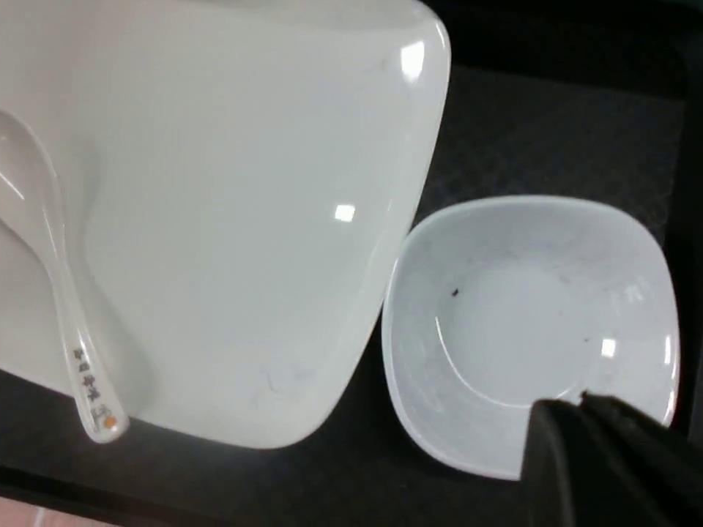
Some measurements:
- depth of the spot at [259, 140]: 0.344 m
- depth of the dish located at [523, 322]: 0.325 m
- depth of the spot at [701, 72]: 0.336 m
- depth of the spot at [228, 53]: 0.351 m
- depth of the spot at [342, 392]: 0.302 m
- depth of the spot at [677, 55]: 0.339 m
